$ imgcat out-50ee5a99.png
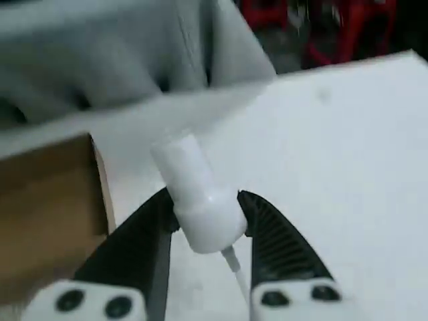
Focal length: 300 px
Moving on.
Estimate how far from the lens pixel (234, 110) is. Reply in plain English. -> The picture puts pixel (234, 110) at a depth of 17.6 in.
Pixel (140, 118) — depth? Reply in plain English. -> The camera's distance to pixel (140, 118) comes out to 17.6 in.
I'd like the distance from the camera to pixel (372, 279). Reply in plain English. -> The camera's distance to pixel (372, 279) comes out to 11.9 in.
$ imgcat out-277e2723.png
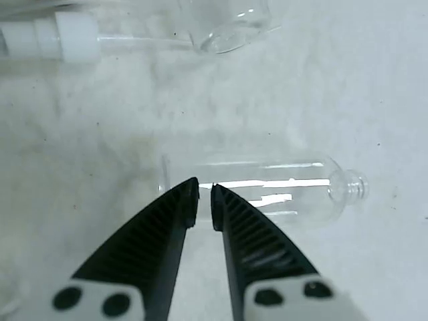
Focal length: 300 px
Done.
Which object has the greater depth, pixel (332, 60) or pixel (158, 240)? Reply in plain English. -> In terms of distance to the camera, between pixel (332, 60) and pixel (158, 240) the larger belongs to pixel (332, 60).
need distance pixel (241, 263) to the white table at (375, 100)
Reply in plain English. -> A straight line from pixel (241, 263) to the white table at (375, 100) would be 6.9 in long.
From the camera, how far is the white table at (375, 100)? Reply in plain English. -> The distance between the lens and the white table at (375, 100) is 8.5 in.
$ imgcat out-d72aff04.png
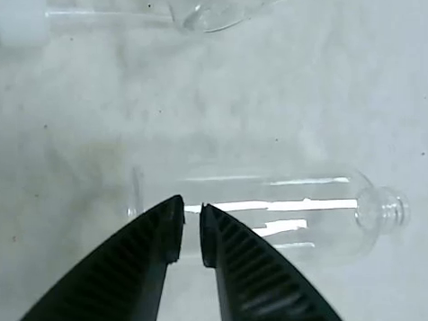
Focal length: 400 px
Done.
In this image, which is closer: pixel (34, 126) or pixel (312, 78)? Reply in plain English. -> Comparing pixel (34, 126) with pixel (312, 78), the nearer to the camera is pixel (34, 126).
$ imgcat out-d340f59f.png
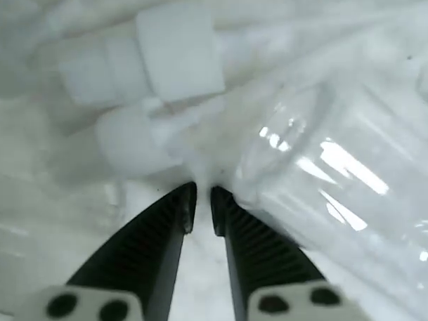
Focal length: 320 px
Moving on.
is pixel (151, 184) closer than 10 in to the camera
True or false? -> True
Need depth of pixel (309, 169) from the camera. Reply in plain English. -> Looking through the camera, pixel (309, 169) is about 4.8 in away.
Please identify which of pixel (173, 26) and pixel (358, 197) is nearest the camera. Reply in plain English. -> Between pixel (173, 26) and pixel (358, 197), the one more in the foreground is pixel (173, 26).
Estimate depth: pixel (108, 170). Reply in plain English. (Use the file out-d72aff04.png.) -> The distance between the lens and pixel (108, 170) is 6.8 in.
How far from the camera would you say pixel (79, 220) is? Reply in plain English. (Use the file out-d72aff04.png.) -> The picture puts pixel (79, 220) at a depth of 6.5 in.
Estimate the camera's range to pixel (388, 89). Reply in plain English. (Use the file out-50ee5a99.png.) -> Seen from the camera, pixel (388, 89) lies at a depth of 17.9 in.
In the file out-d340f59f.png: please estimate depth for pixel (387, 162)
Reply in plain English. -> Seen from the camera, pixel (387, 162) lies at a depth of 4.6 in.
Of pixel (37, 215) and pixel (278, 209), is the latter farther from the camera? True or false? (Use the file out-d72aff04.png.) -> True
